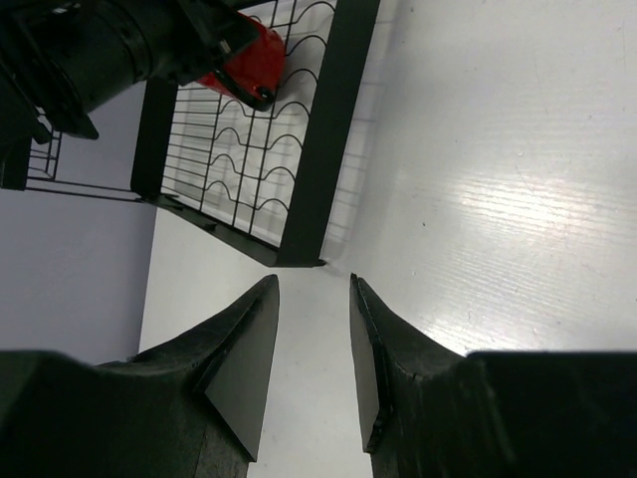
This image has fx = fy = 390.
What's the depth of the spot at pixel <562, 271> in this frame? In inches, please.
about 10.0 in
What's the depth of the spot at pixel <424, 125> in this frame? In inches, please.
about 13.1 in
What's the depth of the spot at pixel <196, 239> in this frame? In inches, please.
about 23.7 in
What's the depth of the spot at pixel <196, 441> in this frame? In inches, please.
about 2.5 in
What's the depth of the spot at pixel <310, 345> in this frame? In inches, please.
about 16.4 in
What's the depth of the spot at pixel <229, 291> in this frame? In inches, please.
about 20.9 in
